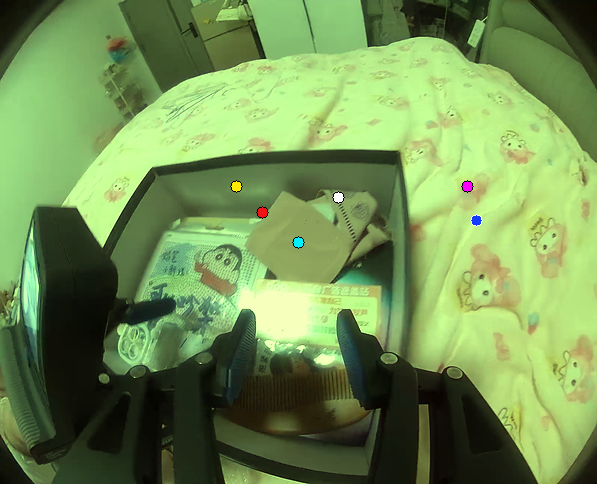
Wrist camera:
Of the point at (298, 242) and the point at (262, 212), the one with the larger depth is the point at (262, 212).
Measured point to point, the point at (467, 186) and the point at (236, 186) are 299 mm apart.
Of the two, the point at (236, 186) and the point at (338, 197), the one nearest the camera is the point at (338, 197).
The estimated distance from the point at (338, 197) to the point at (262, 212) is 104 mm.
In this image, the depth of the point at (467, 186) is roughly 239 mm.
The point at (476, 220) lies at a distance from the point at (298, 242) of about 213 mm.
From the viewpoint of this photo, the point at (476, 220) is 209 mm away.
